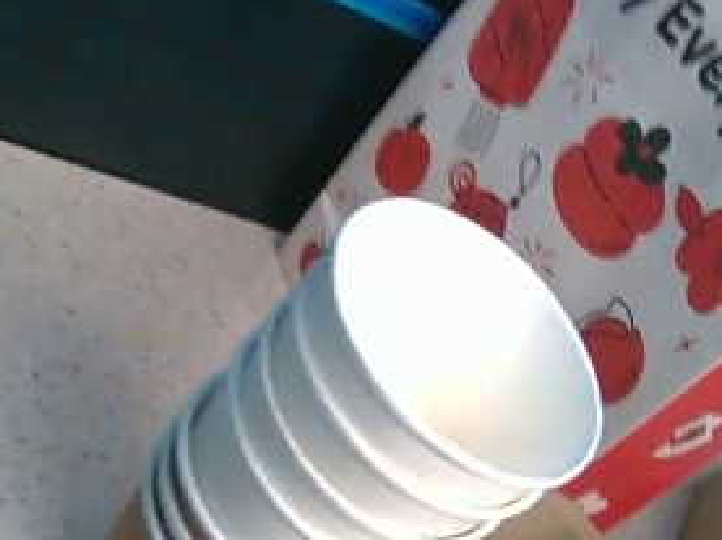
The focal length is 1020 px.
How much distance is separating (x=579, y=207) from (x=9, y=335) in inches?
9.87

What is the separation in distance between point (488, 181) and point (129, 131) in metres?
0.191

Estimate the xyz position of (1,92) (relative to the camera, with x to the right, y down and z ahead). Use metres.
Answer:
(-0.178, -0.087, 0.500)

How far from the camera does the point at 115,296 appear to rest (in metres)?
0.489

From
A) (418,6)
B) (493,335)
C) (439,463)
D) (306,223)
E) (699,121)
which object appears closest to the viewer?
(439,463)

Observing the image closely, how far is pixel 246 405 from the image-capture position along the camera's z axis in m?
0.269

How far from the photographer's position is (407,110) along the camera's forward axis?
20.23 inches

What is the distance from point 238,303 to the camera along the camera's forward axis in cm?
54.2

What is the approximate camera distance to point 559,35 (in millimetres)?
450

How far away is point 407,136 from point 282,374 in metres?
0.274

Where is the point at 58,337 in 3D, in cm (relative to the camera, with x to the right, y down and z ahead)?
(-13.7, 3.1, 45.1)

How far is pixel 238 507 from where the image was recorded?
0.892ft

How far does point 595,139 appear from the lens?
433mm

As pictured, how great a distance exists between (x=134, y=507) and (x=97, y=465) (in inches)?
3.73

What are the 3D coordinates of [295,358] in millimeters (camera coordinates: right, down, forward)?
(-16, 22, 252)

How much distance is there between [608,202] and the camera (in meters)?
0.427

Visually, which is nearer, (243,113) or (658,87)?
(658,87)

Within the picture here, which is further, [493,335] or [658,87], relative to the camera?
[658,87]

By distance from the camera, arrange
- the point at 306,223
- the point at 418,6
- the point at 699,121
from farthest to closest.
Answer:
1. the point at 306,223
2. the point at 418,6
3. the point at 699,121

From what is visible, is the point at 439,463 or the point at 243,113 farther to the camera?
the point at 243,113

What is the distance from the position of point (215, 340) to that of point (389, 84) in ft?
0.538

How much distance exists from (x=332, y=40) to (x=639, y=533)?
344mm

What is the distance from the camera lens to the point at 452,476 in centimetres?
23.9
